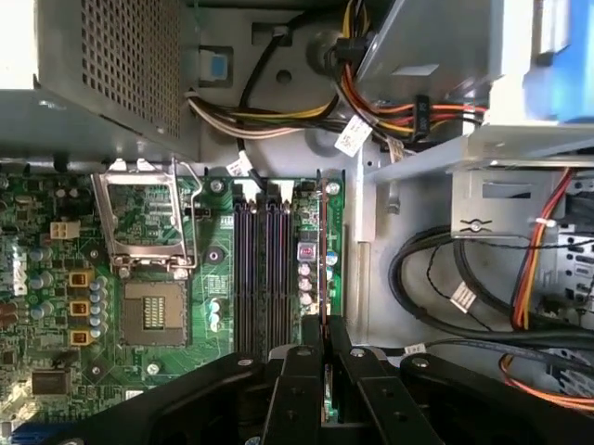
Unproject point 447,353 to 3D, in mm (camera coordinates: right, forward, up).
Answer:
(101, 246, -86)

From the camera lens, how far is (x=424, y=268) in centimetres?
24.8

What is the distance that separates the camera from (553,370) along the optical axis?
0.812ft

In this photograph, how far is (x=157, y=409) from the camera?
0.09 meters

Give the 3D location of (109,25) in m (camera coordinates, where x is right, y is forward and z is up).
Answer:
(-0.061, 0.117, 0.065)

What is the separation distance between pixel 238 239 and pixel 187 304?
0.05 metres

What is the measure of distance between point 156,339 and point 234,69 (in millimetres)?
177

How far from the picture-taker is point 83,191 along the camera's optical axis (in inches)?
8.77

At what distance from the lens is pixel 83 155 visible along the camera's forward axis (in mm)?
201

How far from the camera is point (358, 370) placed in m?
0.10

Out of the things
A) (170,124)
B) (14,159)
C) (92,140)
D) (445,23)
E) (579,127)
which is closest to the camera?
(579,127)

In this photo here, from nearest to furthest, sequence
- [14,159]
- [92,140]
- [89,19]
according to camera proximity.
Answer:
[89,19]
[92,140]
[14,159]

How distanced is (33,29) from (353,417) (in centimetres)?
12.4

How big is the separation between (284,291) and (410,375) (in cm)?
12.7

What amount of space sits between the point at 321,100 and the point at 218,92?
0.07 meters

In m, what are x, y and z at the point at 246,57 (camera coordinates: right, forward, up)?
(-0.033, 0.232, 0.108)

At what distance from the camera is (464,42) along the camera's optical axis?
0.14 meters

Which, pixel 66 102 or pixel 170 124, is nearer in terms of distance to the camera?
pixel 66 102

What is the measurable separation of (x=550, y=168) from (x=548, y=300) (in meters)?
0.10

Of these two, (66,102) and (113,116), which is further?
(113,116)

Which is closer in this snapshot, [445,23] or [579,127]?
[579,127]

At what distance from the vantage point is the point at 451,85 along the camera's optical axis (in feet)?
0.62

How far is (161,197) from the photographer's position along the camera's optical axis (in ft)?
0.74
